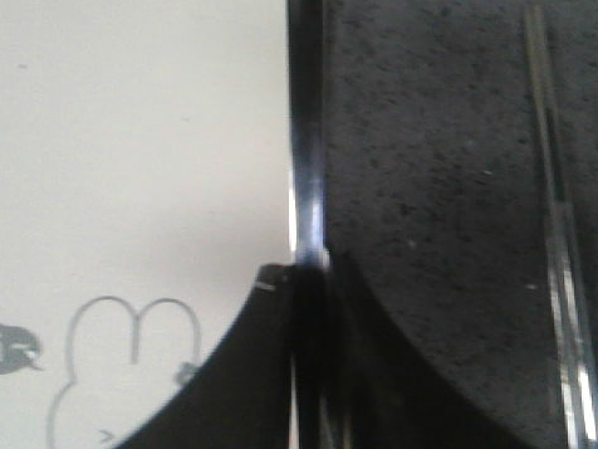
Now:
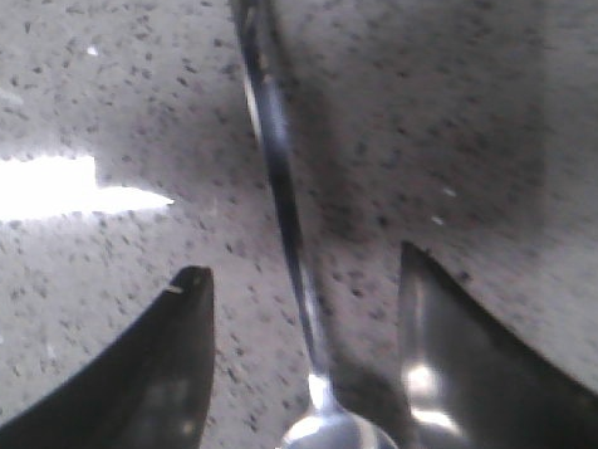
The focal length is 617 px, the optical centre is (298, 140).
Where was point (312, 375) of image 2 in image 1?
out of view
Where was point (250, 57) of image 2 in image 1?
out of view
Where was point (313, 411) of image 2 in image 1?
out of view
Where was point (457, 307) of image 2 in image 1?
on the gripper
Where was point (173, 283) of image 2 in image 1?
on the gripper
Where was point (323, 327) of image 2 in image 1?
out of view
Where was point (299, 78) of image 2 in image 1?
out of view
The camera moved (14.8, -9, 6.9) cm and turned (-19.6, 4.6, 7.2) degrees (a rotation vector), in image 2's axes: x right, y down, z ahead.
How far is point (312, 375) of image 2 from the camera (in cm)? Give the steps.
In image 1: out of view, so can't triangulate
Depth by eye ≈ 17.4 cm
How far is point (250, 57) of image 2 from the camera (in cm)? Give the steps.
In image 1: out of view, so can't triangulate
Depth by eye ≈ 15.6 cm
